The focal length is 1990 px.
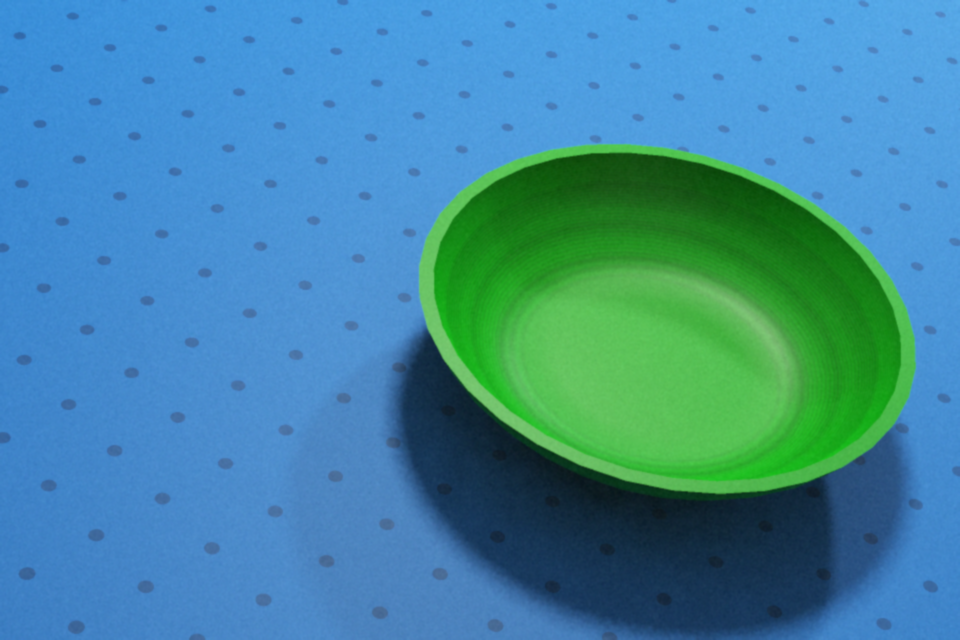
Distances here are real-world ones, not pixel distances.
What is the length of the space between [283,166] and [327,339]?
0.056 meters

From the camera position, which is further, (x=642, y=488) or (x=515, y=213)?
(x=515, y=213)

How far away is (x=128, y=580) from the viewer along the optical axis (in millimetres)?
359

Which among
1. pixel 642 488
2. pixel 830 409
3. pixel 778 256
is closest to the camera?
pixel 642 488

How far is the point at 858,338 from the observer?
415 millimetres

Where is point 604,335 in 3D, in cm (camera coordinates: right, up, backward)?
(2.6, -0.3, -41.8)

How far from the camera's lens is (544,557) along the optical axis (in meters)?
0.377

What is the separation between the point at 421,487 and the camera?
38.5 cm

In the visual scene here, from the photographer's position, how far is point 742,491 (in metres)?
0.367

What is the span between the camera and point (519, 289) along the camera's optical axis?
0.423m

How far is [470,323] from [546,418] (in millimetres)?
26

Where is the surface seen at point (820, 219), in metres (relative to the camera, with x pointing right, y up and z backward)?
(0.073, 0.022, -0.429)

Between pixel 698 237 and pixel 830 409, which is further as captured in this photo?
pixel 698 237

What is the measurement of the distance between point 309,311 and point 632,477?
8.7 cm

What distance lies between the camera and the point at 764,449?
39.9 cm

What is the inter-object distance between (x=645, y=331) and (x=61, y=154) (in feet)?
0.443

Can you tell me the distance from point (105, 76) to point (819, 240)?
16.9cm

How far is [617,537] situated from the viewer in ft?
1.258

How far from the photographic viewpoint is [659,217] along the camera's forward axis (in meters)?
0.439

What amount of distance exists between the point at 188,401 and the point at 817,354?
0.430 feet

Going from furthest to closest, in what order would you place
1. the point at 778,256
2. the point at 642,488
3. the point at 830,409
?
the point at 778,256
the point at 830,409
the point at 642,488

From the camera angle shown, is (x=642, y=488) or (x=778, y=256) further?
(x=778, y=256)

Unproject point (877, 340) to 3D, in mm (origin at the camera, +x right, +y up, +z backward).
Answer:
(82, -4, -411)
